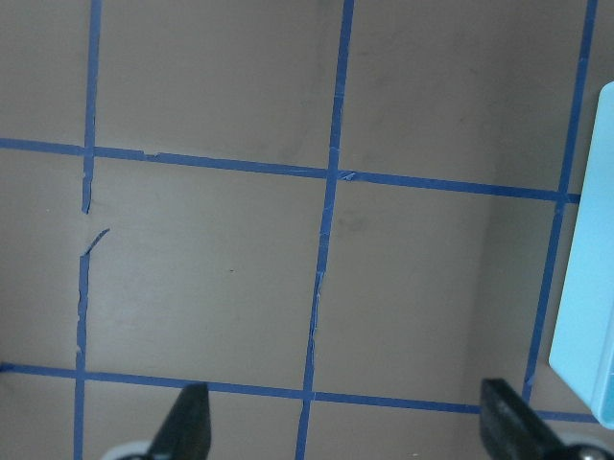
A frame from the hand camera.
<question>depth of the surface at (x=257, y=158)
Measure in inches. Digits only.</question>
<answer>17.7</answer>
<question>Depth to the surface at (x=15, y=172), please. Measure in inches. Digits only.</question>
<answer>17.7</answer>
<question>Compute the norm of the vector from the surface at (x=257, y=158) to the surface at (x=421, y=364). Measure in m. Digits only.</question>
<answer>0.281</answer>
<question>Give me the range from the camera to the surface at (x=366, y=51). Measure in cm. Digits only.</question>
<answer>43.5</answer>
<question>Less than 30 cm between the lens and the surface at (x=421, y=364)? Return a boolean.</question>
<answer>false</answer>
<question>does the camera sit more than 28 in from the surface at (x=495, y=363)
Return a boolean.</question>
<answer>false</answer>
